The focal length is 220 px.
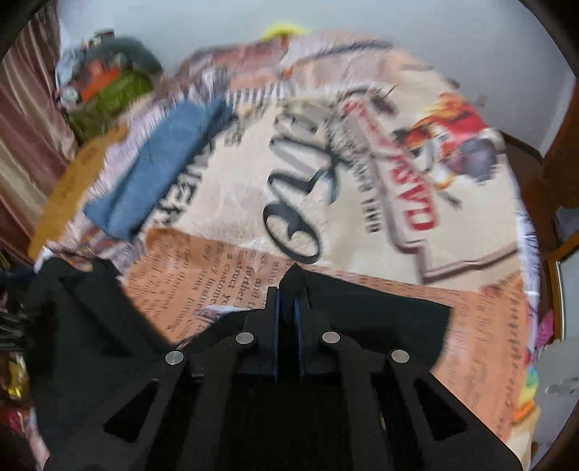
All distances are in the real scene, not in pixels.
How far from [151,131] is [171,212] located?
1.101 ft

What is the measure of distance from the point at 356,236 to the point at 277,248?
7.5 centimetres

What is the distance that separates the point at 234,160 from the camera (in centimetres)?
24.1

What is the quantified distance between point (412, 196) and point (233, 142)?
8.52 inches

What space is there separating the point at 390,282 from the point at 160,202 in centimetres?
26.9

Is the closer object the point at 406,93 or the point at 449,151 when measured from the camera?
the point at 449,151

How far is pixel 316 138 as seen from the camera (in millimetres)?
234

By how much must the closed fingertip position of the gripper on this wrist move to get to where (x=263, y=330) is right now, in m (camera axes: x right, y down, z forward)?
(-0.009, -0.001, -0.045)

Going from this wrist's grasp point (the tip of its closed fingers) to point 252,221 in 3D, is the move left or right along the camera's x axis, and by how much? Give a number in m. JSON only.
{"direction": "left", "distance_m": 0.031}

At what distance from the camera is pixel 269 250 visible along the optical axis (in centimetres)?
20.9

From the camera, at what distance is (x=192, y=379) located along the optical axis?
62 mm

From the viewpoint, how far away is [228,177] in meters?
0.233

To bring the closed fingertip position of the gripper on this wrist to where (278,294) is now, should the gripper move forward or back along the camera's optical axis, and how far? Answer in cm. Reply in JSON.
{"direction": "back", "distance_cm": 1.9}

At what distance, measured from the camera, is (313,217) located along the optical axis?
0.686ft

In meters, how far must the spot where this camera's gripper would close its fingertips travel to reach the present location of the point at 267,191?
0.126

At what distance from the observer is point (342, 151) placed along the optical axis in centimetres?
22.3

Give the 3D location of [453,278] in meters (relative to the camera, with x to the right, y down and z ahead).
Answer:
(0.158, 0.035, 0.161)

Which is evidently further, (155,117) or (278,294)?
(155,117)

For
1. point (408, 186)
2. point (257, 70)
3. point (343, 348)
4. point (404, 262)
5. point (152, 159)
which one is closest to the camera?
point (343, 348)

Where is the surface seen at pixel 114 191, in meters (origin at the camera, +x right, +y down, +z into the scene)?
(-0.337, -0.099, 0.344)

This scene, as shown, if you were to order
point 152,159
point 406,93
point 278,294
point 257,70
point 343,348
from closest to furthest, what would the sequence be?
point 343,348
point 278,294
point 406,93
point 152,159
point 257,70

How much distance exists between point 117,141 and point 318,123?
64.9cm

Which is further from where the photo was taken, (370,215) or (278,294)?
(370,215)

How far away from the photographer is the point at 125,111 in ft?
2.300

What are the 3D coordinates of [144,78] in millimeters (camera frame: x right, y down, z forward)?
(-973, -1136, 1028)

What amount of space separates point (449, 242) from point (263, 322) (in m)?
0.195

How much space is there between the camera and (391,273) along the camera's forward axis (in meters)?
0.185
